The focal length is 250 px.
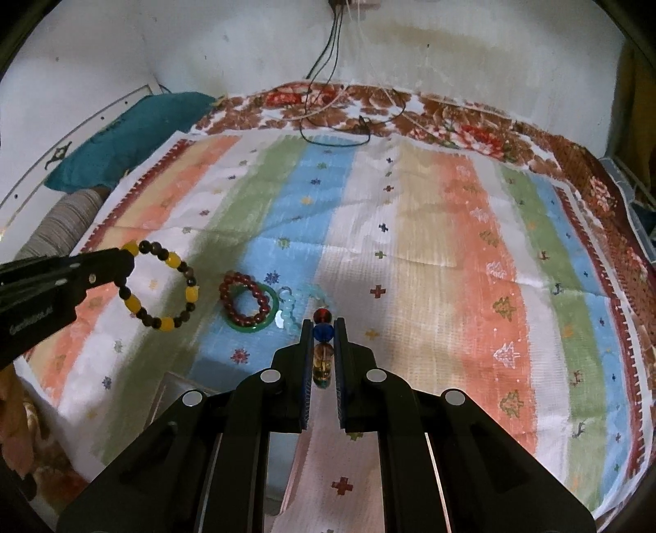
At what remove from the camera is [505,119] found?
0.629 meters

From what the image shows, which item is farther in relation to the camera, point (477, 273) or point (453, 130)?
point (453, 130)

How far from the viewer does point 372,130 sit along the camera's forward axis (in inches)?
24.48

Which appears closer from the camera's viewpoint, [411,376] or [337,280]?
[411,376]

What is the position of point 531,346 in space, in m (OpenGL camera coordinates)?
(0.279, -0.108, -0.248)

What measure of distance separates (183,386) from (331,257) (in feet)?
0.809

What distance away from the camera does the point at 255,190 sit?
1.516 ft

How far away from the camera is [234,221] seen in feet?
1.344

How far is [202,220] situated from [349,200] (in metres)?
0.268

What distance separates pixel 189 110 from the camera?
69.9cm

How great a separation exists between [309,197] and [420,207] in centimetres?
19.9

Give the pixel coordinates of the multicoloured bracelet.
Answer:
(322,332)

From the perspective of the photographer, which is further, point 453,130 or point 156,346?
point 453,130

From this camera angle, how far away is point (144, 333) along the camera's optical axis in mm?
271

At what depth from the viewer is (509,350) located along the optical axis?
25.2 centimetres

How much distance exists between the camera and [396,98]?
0.670 m

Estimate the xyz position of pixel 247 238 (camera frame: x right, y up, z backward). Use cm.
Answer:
(-12.5, 4.6, -38.3)

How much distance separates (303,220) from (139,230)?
35.1cm
